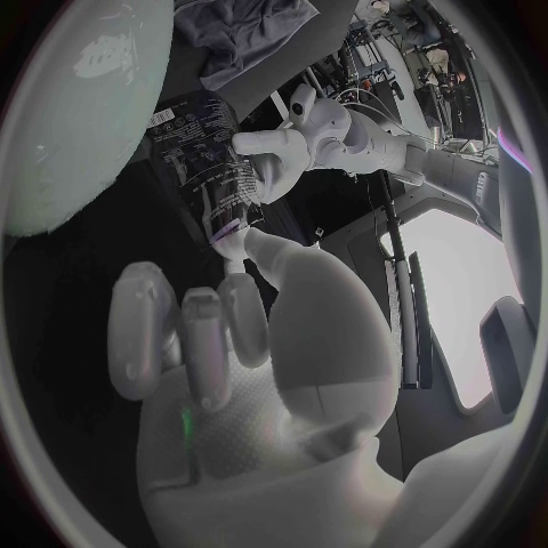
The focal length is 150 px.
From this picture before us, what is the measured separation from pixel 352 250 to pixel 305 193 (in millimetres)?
1158

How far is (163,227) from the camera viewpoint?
0.578 meters

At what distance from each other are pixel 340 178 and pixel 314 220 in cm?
80.4

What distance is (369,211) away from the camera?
7.907 feet

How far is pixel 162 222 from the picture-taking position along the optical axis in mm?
579

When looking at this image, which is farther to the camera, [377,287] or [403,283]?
[377,287]

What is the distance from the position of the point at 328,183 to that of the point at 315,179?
8.92 inches

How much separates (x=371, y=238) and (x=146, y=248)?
2621 mm

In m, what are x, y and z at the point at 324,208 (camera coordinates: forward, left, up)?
(2.634, -1.024, 0.960)

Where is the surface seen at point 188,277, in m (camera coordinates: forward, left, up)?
(0.649, 0.369, -0.018)

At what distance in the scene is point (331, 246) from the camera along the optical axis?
8.516 ft

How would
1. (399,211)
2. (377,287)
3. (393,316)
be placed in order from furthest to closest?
1. (399,211)
2. (377,287)
3. (393,316)

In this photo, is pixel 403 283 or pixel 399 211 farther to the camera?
pixel 399 211

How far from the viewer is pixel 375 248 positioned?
1890 millimetres

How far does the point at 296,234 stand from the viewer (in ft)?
8.521

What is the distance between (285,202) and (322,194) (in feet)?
2.213

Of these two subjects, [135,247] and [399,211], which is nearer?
[135,247]

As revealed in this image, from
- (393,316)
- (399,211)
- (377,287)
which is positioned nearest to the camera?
(393,316)

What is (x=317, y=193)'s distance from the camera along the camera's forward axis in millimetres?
2533

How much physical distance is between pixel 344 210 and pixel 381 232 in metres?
0.780

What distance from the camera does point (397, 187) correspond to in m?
2.158

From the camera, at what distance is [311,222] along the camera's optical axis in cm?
282.9

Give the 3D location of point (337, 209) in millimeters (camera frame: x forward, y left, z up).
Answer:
(2578, -1254, 941)
